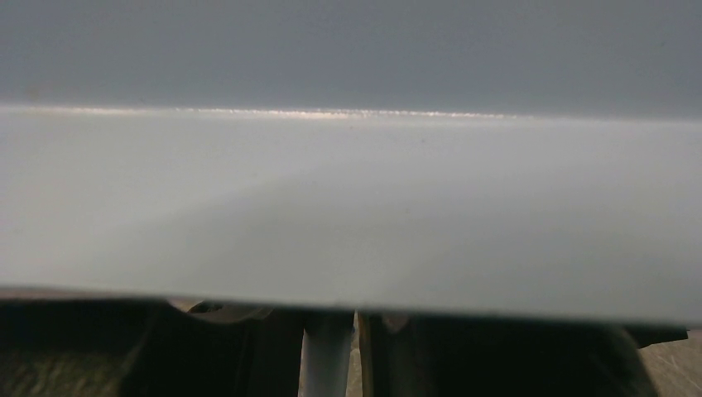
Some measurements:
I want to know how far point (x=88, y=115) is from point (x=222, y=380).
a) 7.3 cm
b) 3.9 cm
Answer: a) 7.3 cm
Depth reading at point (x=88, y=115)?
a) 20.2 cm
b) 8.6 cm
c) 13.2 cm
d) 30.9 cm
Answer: b) 8.6 cm
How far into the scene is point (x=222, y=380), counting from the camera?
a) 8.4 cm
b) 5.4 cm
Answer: b) 5.4 cm
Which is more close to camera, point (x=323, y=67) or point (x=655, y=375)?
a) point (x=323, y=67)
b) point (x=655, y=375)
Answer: a) point (x=323, y=67)
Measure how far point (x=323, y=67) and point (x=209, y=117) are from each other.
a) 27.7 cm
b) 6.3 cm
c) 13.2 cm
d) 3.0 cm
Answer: d) 3.0 cm
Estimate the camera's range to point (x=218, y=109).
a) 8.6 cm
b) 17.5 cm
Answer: a) 8.6 cm
